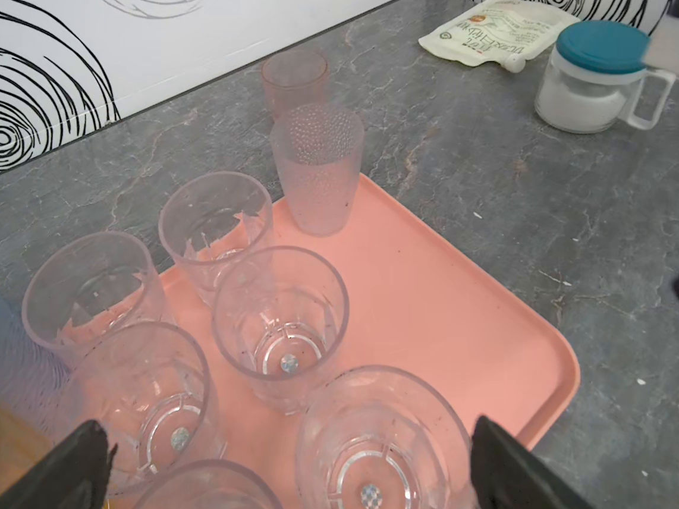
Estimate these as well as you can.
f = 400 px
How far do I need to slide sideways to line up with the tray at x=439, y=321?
Right: 12 cm

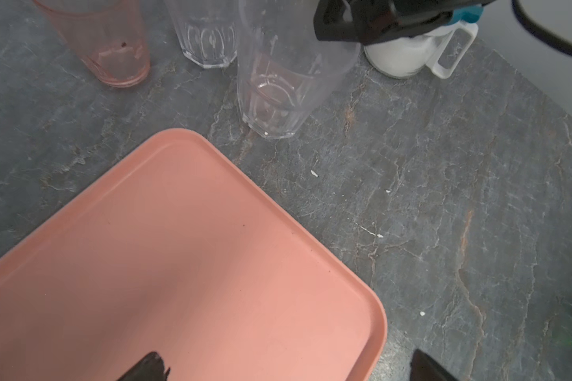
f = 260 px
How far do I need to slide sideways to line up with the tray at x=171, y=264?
Left: 10 cm

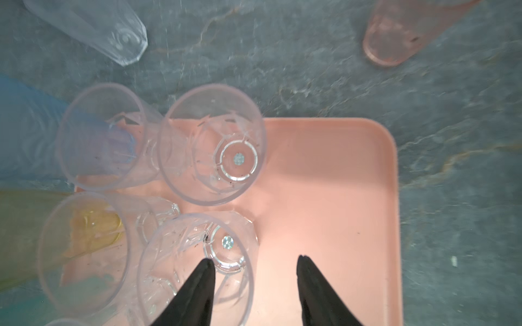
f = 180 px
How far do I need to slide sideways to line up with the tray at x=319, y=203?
Right: 7 cm

